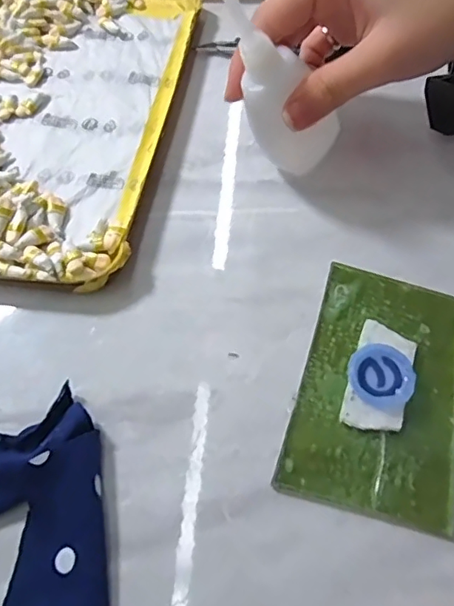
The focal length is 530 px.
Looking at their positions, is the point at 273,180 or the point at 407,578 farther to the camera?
the point at 273,180

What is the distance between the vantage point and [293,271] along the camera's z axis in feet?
0.868

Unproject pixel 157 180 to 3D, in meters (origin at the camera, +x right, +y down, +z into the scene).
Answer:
(-0.038, -0.069, 0.296)

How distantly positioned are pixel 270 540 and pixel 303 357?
73mm

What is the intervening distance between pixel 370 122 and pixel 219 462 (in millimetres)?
213

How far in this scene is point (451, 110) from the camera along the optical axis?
281 millimetres

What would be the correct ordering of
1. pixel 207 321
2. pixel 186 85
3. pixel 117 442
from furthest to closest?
pixel 186 85 → pixel 207 321 → pixel 117 442

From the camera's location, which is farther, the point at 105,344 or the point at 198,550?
the point at 105,344

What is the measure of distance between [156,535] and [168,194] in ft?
0.543

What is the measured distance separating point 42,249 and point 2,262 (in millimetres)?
19

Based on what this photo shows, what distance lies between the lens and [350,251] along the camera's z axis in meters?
0.266

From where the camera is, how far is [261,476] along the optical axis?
0.222 meters

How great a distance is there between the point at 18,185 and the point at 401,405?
0.736 feet

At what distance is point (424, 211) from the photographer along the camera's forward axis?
0.278 meters

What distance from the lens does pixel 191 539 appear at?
8.37 inches

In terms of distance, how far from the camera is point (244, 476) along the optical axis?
222 mm

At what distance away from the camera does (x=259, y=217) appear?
282 mm

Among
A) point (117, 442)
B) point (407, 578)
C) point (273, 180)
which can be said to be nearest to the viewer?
point (407, 578)

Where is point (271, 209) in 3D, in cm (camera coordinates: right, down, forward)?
(2.4, -5.1, 28.5)

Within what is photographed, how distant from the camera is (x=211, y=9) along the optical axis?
36.8cm

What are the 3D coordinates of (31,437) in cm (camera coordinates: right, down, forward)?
(-7.5, 5.1, 22.1)

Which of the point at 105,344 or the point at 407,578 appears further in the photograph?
the point at 105,344

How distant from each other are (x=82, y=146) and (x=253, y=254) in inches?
4.85
